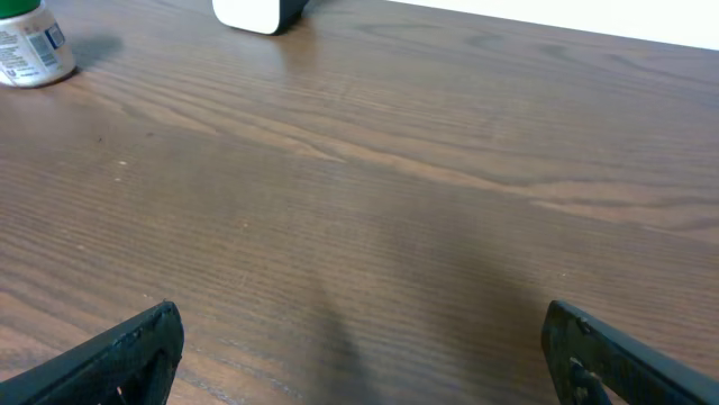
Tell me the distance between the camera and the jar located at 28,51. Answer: 323 mm
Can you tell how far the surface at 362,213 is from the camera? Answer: 249 mm
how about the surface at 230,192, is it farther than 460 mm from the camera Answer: no
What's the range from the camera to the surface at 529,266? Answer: 225 mm
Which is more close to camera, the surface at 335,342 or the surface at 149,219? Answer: the surface at 335,342
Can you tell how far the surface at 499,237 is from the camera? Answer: 239 mm
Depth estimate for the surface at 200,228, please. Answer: 235 mm
